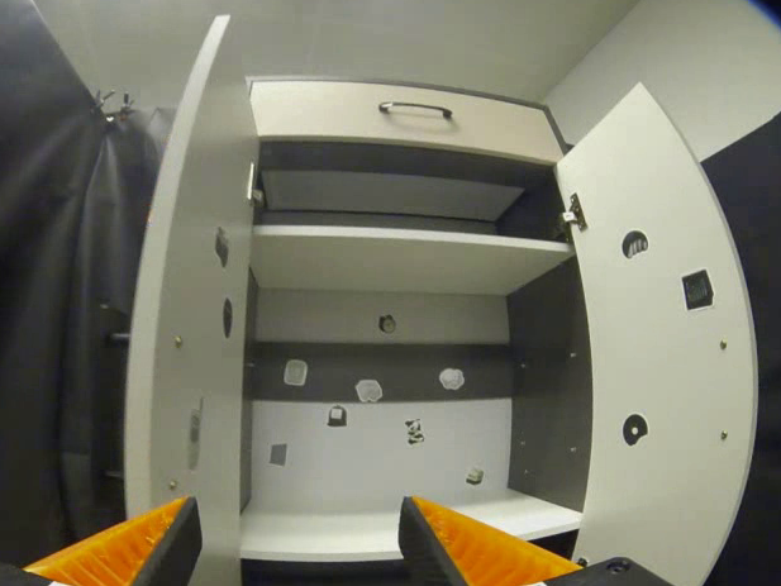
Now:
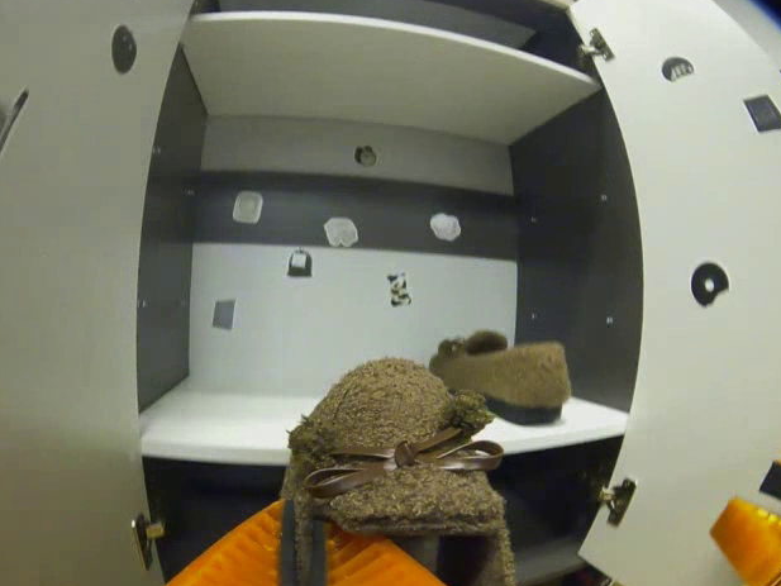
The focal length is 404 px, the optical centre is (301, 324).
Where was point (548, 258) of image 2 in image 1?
[535, 396]
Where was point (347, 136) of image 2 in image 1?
[371, 305]
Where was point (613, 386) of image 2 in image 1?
[574, 496]
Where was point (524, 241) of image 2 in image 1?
[517, 381]
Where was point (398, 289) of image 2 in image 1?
[413, 431]
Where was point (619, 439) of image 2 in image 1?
[575, 533]
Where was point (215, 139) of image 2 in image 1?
[265, 311]
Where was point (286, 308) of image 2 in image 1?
[327, 449]
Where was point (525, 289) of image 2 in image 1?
[518, 420]
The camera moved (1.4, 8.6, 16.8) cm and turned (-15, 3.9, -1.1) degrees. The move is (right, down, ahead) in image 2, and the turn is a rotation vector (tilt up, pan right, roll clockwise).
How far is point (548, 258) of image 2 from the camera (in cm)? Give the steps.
In image 1: (535, 396)
Lens distortion: too large to triangulate
Depth by eye ~ 46.3 cm
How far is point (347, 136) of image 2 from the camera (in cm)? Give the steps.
In image 1: (371, 305)
Lens distortion: too large to triangulate
Depth by eye ~ 51.8 cm
